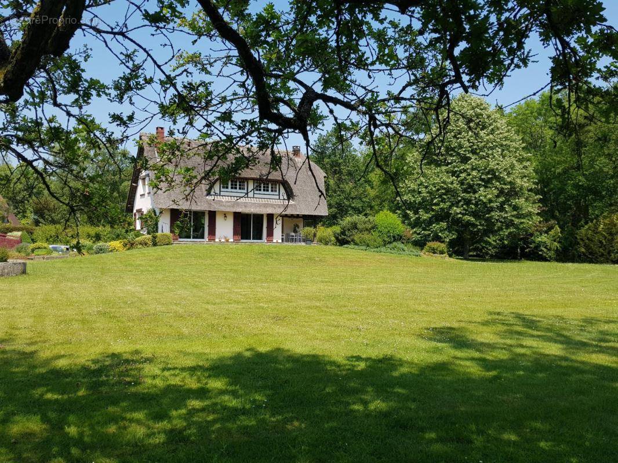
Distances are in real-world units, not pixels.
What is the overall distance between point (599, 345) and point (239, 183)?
30636 mm

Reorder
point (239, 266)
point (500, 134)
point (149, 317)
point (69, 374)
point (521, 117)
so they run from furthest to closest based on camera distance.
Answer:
point (521, 117), point (500, 134), point (239, 266), point (149, 317), point (69, 374)

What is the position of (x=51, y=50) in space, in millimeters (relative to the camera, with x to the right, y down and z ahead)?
(-2290, -1619, 4141)

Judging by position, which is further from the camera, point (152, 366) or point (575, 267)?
point (575, 267)

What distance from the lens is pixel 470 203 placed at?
32.8 metres

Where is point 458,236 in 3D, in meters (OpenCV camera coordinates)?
(11.52, 0.42, 35.75)

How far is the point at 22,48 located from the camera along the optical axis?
384 centimetres

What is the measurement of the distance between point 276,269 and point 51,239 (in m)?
23.7

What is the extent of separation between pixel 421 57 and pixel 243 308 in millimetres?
8036

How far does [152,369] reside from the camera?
6590 millimetres

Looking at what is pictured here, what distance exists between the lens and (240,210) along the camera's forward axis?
118 feet

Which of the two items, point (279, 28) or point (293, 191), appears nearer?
point (279, 28)

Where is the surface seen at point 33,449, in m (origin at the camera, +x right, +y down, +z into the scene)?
(-2.52, 2.01, 4.26)

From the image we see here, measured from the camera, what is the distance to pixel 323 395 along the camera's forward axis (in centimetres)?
570

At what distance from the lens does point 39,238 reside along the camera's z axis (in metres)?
37.0

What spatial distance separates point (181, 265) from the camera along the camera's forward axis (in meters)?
23.2

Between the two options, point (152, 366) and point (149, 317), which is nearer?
point (152, 366)

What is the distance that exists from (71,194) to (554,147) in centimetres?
547

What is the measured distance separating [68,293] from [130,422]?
1031cm

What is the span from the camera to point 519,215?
33156 mm

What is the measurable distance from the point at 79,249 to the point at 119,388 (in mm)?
1806

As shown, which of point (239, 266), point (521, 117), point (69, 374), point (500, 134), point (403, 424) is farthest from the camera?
point (521, 117)

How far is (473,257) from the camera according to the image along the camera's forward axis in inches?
1431
